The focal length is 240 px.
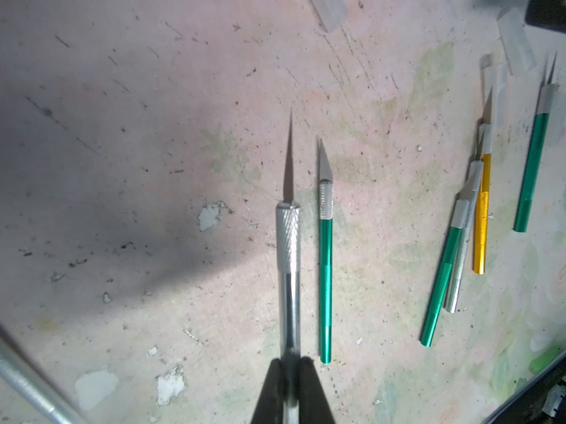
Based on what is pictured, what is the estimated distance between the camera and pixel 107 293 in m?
0.12

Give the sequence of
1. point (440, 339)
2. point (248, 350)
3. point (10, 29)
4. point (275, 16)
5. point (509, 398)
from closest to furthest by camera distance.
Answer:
point (10, 29) → point (275, 16) → point (248, 350) → point (440, 339) → point (509, 398)

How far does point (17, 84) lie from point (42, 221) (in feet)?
0.16

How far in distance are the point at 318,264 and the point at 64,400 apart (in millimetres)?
144

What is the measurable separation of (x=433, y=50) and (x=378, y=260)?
131mm

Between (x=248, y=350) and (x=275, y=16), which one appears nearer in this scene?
(x=275, y=16)

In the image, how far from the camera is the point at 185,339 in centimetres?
12.9

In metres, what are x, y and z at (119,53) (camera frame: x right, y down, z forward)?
(-0.067, -0.061, 0.105)

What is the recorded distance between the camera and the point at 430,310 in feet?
0.60

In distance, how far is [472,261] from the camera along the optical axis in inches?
7.67

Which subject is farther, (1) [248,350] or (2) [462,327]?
(2) [462,327]

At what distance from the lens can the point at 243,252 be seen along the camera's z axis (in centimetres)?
13.2

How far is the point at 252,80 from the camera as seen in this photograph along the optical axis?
12.2 cm

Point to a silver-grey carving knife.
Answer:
[288, 239]

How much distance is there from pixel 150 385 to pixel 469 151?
0.25 metres

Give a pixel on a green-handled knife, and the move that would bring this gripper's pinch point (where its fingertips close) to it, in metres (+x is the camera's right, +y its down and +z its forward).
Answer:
(324, 276), offset (0.023, -0.018, 0.054)

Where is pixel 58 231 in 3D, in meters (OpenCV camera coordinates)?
(-0.097, 0.008, 0.106)

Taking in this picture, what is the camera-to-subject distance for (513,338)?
0.764ft

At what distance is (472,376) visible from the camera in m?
0.22
